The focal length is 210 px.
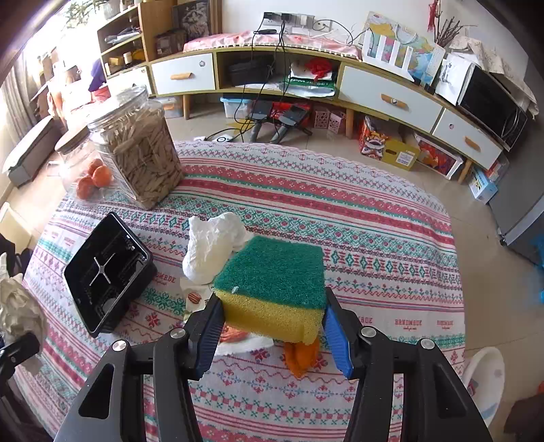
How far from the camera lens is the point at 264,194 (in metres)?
0.269

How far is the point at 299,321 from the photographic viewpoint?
102 mm

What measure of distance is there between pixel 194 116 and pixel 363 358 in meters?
1.292

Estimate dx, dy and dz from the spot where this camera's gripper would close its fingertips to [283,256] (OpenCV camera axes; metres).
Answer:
(0.005, -0.025, 0.012)

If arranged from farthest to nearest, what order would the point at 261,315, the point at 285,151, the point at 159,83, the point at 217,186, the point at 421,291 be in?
the point at 159,83 → the point at 285,151 → the point at 217,186 → the point at 421,291 → the point at 261,315

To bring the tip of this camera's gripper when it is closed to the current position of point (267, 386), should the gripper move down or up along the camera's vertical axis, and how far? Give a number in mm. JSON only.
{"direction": "down", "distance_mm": 99}

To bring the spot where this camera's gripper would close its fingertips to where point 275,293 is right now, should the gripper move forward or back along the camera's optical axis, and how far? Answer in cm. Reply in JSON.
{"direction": "back", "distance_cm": 2.3}

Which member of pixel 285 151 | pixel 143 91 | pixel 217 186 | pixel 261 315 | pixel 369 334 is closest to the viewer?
pixel 369 334

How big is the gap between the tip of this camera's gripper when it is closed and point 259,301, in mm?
29

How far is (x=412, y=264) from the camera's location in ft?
0.740

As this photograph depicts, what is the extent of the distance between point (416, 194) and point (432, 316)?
0.664ft

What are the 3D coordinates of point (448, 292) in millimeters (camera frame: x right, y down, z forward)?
(249, 76, 213)

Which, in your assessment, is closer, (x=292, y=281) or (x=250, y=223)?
(x=292, y=281)

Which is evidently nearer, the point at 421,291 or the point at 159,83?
the point at 421,291

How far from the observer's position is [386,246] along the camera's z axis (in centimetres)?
23.8

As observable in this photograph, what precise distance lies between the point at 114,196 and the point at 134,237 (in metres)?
0.151

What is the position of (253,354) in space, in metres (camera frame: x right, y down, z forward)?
(-0.019, 0.108, 0.176)

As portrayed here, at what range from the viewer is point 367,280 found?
0.216m

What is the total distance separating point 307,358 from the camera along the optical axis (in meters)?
0.158

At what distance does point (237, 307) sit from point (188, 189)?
21.5 cm

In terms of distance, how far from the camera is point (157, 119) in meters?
0.187

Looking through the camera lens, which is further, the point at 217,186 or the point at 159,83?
the point at 159,83

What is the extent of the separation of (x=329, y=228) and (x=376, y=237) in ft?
0.210

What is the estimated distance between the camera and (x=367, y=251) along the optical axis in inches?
9.20

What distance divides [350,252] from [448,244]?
0.196 metres

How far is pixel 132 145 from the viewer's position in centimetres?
17.7

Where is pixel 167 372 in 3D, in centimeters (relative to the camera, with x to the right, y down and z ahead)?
(-3.5, 4.4, 5.2)
